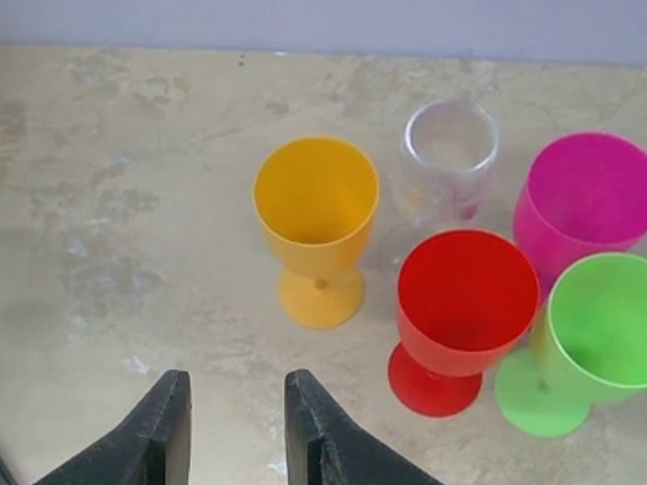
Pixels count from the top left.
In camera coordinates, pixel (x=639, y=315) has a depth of 0.44 m.
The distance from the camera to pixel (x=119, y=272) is 0.62 m.
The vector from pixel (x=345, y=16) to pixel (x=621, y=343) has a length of 0.40 m.
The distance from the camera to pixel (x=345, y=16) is 0.69 m.
